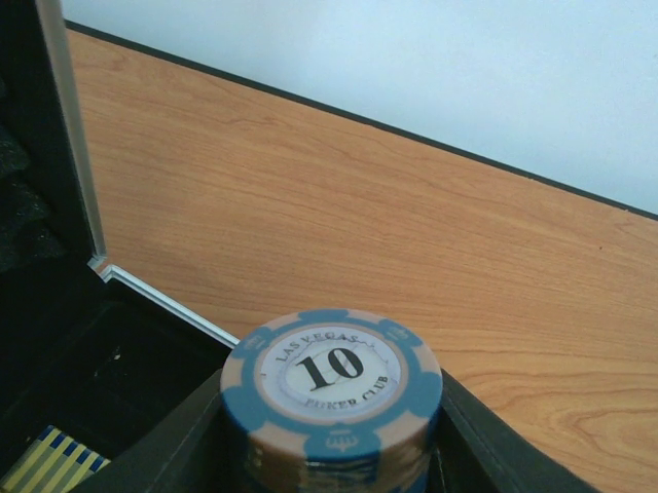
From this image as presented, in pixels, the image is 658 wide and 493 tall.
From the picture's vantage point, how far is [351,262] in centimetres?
23.8

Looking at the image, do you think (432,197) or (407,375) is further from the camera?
(432,197)

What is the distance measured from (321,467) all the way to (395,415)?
0.59 inches

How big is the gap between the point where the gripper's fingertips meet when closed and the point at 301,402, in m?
0.026

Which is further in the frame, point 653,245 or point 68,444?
point 653,245

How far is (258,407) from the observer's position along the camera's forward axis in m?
0.070

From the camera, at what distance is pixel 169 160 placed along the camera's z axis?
236 millimetres

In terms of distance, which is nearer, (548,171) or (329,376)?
(329,376)

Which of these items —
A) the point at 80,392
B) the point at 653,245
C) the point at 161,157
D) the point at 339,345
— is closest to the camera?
the point at 339,345

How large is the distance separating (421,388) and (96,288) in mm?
130

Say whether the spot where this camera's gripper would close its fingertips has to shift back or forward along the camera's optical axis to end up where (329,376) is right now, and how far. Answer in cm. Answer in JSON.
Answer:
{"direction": "back", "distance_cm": 1.9}

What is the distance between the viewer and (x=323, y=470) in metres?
0.062

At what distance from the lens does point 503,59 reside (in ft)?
0.926

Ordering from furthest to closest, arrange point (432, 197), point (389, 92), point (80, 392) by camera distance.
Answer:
point (389, 92)
point (432, 197)
point (80, 392)

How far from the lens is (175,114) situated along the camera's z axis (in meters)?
0.256

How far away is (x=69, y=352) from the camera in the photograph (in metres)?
0.137

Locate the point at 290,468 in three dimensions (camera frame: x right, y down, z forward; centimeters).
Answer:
(-0.6, 3.5, 6.3)

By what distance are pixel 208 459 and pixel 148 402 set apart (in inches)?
4.45

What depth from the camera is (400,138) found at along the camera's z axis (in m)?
0.311

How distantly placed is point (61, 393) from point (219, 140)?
16.9cm

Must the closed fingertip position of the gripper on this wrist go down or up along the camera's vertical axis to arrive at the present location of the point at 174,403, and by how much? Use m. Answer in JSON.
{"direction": "down", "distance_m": 0.030}

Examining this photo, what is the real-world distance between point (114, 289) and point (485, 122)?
30.0cm

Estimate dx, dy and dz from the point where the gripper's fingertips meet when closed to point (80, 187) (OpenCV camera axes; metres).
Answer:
(-0.072, -0.052, 0.020)

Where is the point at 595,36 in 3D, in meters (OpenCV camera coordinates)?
(0.178, -0.139, 0.262)

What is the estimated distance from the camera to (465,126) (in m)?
0.335

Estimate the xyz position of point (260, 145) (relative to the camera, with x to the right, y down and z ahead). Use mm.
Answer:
(-43, -67, 264)

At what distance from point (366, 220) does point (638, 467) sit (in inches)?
8.27
